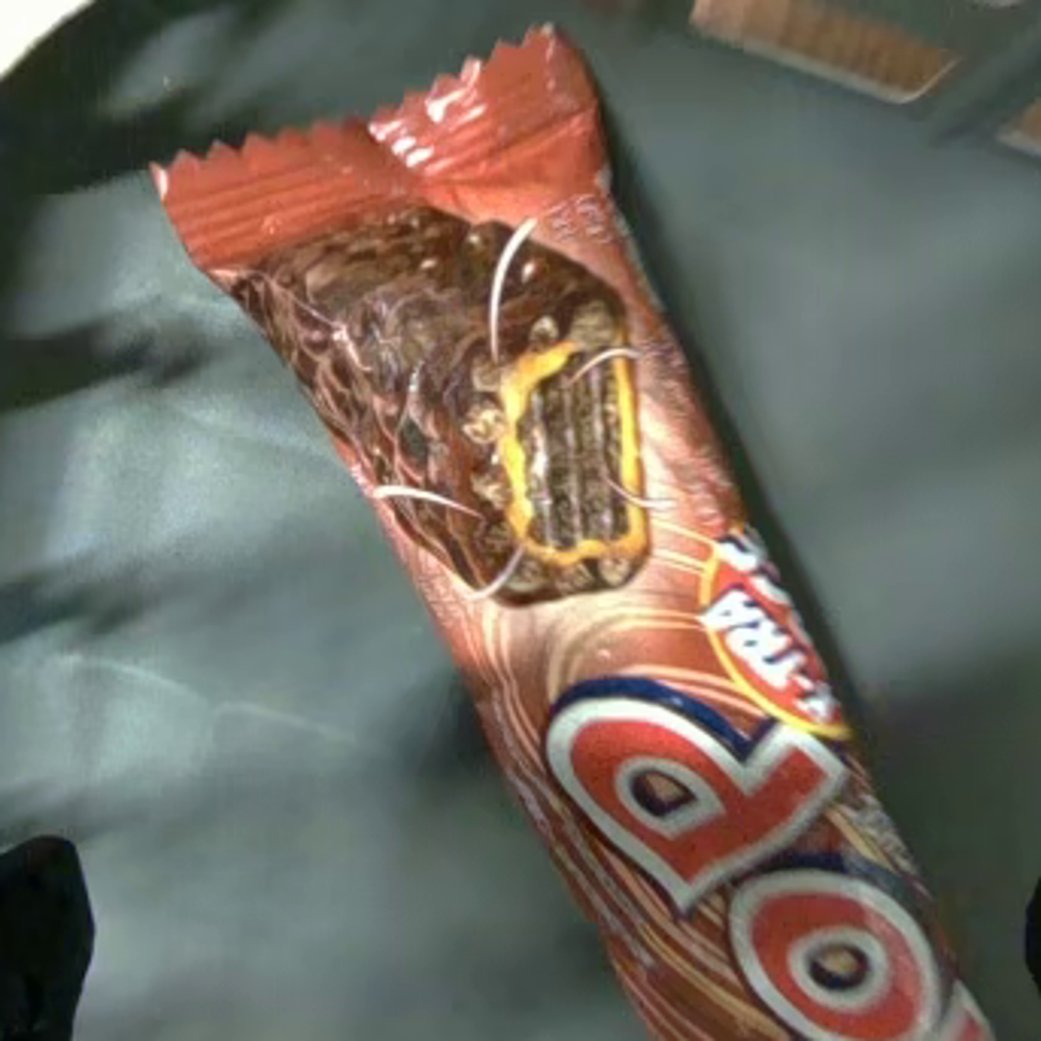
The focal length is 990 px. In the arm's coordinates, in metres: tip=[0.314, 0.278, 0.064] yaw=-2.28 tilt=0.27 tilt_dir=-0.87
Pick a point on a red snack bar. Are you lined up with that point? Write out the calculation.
Red snack bar: at (411, 238)
Spot straight below the gripper: (538, 763)
Gap right in the image ~ -0.016 m
Gap up in the image ~ 0.064 m
Image right, in the arm's axes = (cos(yaw), sin(yaw)) = (cos(-2.28), sin(-2.28)) = (-0.651, -0.759)
Image up, in the arm's axes = (-sin(yaw), cos(yaw)) = (0.759, -0.651)
Move = gap right * image right + gap up * image up = -0.016 * (-0.651, -0.759) + 0.064 * (0.759, -0.651) = (0.059, -0.030) m
New position = tip + move = (0.314, 0.278) + (0.059, -0.030) = (0.373, 0.248) m
Distance to move = sqrt(0.059**2 + (-0.030)**2) = 0.066 m
Lined up (within 0.02 m)? 0.066 >= 0.02, so no
